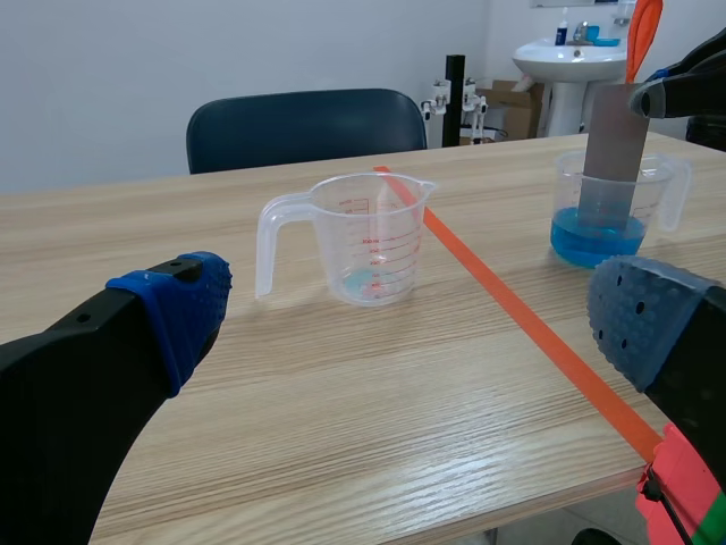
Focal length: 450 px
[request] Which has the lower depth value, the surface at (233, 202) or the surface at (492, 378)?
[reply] the surface at (492, 378)
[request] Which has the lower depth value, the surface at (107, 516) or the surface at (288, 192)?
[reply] the surface at (107, 516)
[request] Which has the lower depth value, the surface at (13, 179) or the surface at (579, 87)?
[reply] the surface at (13, 179)
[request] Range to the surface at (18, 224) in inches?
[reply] 20.7 inches
